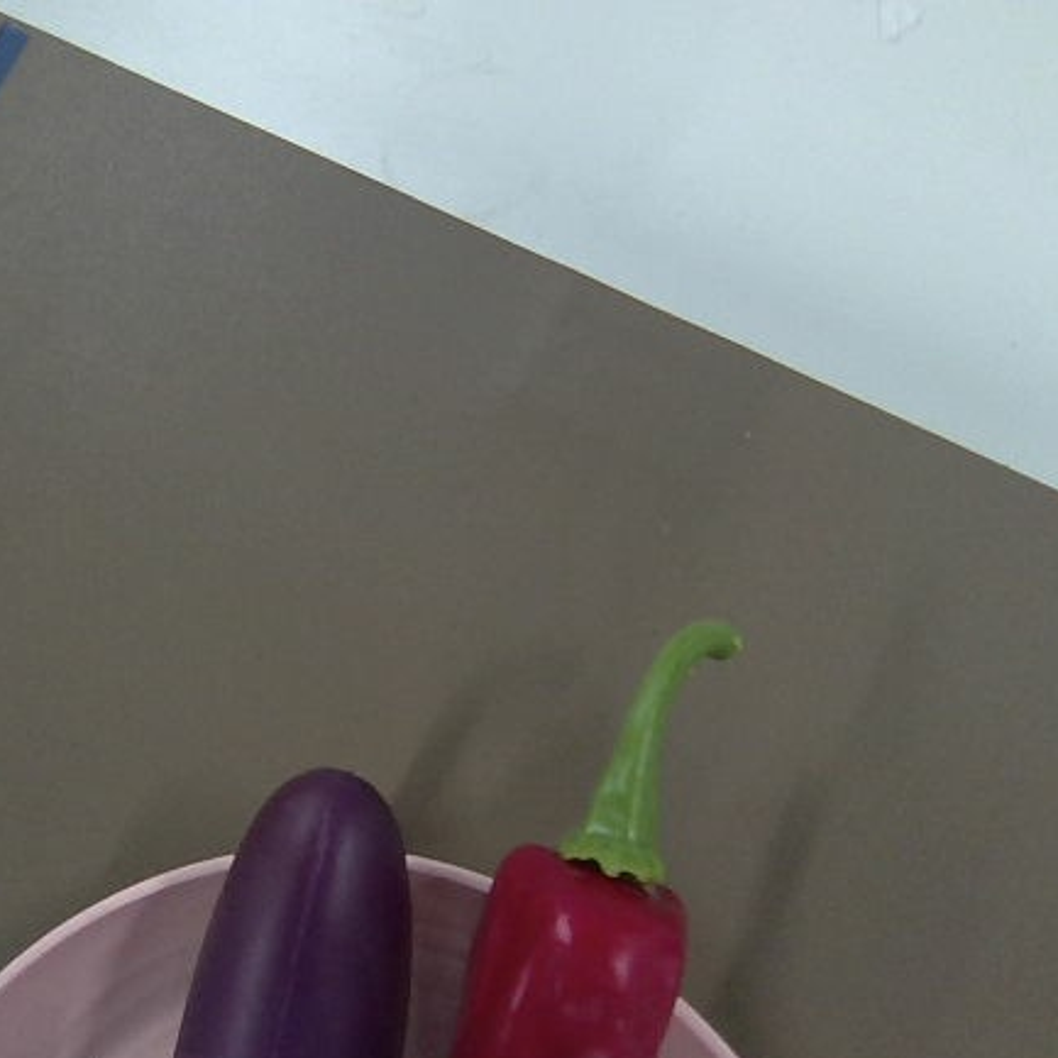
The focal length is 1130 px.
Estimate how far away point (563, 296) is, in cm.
27.3
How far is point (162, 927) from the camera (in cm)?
23.6
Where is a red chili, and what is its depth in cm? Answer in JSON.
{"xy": [582, 934], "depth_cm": 18.4}
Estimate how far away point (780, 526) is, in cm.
25.4
